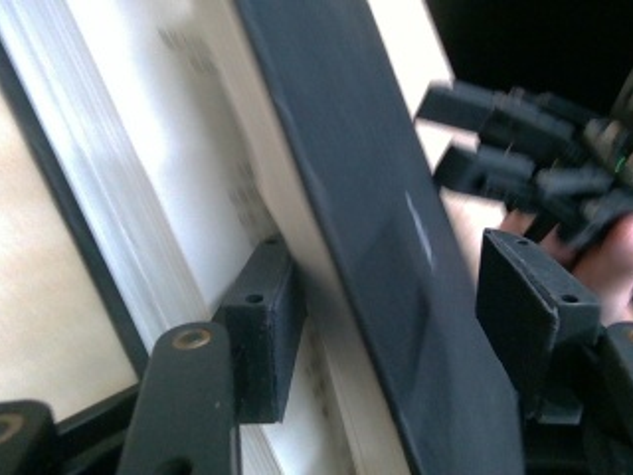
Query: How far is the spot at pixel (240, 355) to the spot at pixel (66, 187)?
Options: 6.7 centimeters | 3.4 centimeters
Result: 6.7 centimeters
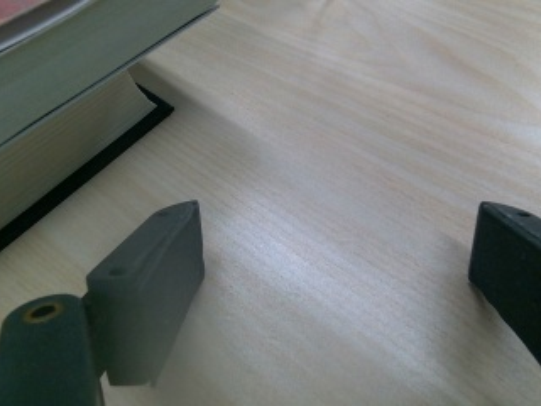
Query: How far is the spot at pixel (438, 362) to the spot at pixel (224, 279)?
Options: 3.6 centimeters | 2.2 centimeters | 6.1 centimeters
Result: 6.1 centimeters
